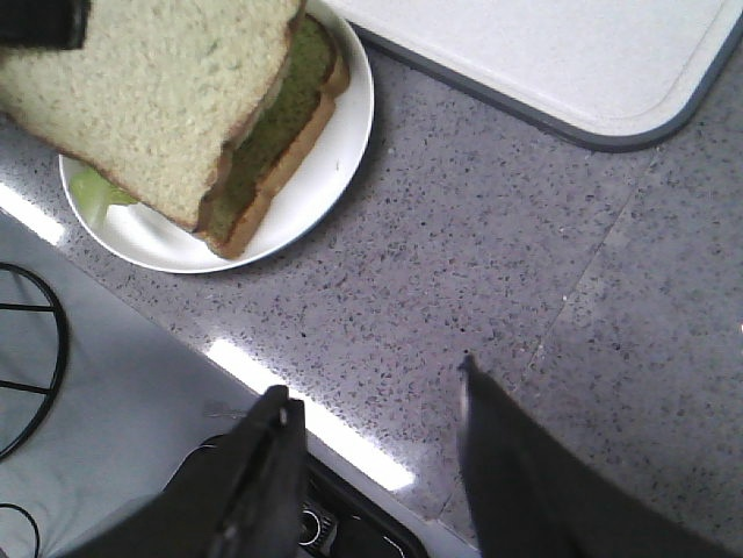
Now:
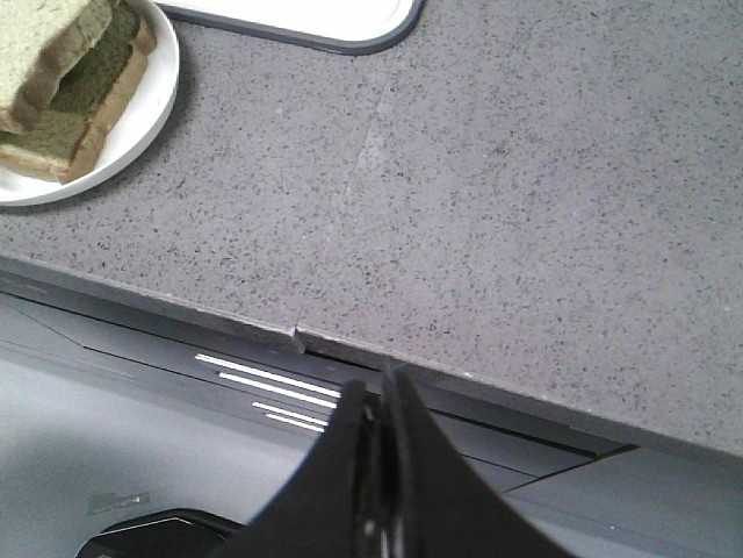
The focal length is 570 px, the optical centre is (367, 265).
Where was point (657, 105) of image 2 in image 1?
out of view
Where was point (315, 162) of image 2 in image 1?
[505, 295]
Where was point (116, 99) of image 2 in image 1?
[291, 159]
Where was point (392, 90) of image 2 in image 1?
[633, 214]
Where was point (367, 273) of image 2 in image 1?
hidden
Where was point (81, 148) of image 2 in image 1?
[243, 221]
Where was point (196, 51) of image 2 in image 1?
[393, 102]
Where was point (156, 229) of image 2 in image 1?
[304, 334]
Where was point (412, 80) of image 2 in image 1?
[665, 206]
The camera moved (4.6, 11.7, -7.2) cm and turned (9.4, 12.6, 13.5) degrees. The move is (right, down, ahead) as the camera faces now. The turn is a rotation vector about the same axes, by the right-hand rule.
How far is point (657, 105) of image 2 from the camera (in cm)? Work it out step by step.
Same point in image 1: out of view, so can't triangulate
Depth ≈ 36.4 cm
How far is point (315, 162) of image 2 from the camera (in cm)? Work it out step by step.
Same point in image 1: (505, 295)
Lens distortion: small
With the camera's turn undone = (505, 295) rotated by (-9.4, -12.6, -13.5) degrees = (393, 369)
Shift in y = 369 - 162 = 207 px
Pixels from centre = 369 - 265 = 104 px
Depth = (focal length * move down - pixels from centre * move ahead) / shift = (570 * 11.7 - 104 * (-7.2)) / 207 = (6669 - (-748.8)) / 207 = 7417.8 / 207 = 35.8 cm
